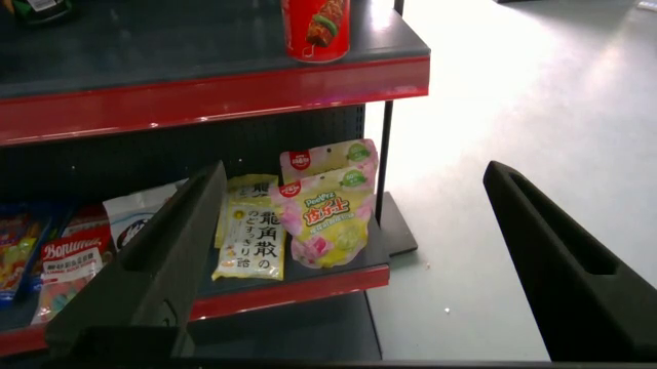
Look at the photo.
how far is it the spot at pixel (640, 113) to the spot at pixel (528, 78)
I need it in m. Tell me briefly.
~0.61 metres
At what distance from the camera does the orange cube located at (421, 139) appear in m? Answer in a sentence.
I can't see the orange cube here.
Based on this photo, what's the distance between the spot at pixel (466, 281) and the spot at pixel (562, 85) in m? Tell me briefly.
Straight line: 1.62 metres.
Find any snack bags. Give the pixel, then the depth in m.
(323, 209), 0.57 metres
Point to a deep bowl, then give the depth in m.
I can't answer that: there isn't a deep bowl in the photo.
